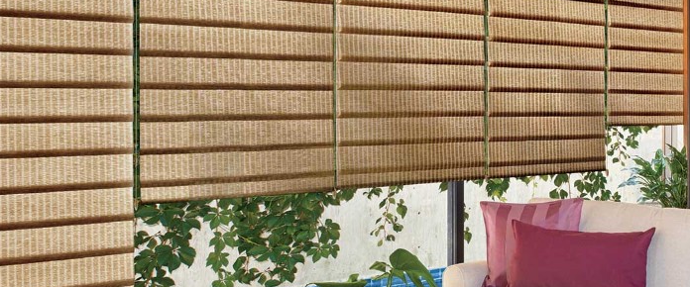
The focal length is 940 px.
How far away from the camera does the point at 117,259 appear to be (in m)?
3.82

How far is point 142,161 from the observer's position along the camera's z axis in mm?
3854

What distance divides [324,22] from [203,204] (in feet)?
3.30

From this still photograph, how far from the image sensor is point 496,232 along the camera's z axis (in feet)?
13.4

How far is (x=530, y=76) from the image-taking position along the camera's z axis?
16.8ft

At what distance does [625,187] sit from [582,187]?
1.92 feet

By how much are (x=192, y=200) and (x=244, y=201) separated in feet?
1.53

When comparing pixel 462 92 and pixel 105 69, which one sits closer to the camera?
pixel 105 69

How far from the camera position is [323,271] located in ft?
15.5

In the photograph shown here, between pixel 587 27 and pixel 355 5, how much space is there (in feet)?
5.40

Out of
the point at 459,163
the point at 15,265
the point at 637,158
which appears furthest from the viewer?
the point at 637,158

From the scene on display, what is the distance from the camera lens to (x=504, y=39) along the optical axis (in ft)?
16.4

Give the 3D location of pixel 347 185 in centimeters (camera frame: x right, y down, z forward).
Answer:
(1, 20, 443)

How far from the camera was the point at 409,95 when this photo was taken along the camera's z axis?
15.2 feet

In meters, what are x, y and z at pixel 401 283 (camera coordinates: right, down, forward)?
(0.32, 0.80, 5.28)

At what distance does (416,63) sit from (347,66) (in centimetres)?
42

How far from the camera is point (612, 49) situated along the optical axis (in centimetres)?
547

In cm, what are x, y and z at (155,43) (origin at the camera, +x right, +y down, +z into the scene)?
(-77, -41, 387)

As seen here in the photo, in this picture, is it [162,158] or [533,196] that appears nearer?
[162,158]

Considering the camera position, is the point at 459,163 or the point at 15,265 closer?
the point at 15,265

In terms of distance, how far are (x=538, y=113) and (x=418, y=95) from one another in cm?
86

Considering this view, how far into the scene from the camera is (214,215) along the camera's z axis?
4360 mm

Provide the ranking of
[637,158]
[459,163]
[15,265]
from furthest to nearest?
[637,158] → [459,163] → [15,265]
